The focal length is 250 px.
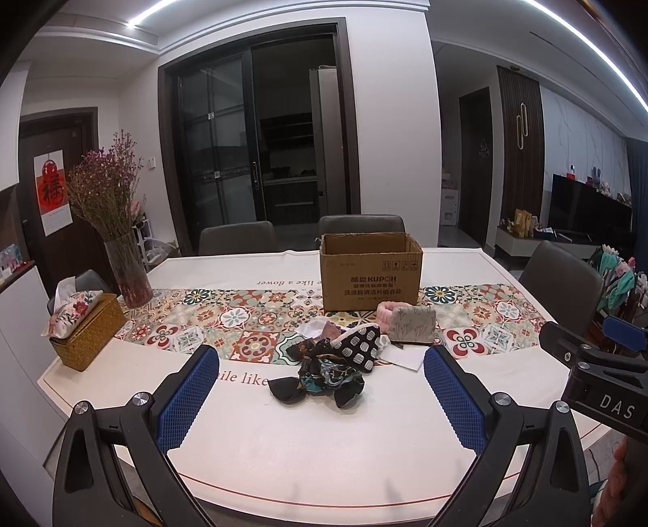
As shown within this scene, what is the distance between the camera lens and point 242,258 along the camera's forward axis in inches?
38.05

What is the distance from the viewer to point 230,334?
21.74 inches

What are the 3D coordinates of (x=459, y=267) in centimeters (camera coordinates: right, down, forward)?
(47.7, -2.8, 76.4)

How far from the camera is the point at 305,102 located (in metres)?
3.06

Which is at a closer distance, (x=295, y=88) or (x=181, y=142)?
(x=181, y=142)

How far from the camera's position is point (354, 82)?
1.28 meters

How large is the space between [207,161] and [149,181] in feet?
1.95

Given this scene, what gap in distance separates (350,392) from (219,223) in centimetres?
195.8

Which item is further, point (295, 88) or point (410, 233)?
point (295, 88)

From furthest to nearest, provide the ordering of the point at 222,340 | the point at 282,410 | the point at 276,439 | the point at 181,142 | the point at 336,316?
the point at 181,142 > the point at 336,316 > the point at 222,340 > the point at 282,410 > the point at 276,439

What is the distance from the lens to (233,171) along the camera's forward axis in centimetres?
174.6

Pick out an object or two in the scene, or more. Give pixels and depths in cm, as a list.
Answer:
- black-and-white patterned pouch (359, 345): 42.7 cm
- grey pouch (413, 330): 47.3 cm
- bench (324, 458): 28.5 cm
- cardboard box (371, 275): 54.8 cm

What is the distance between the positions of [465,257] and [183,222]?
2113mm

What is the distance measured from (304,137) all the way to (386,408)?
12.567ft

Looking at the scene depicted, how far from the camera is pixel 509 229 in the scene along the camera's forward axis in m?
2.08

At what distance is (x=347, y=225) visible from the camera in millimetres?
1017

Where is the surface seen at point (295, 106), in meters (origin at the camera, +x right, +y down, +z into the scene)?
(-0.392, -2.543, 3.098)

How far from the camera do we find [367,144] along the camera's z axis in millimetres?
1479
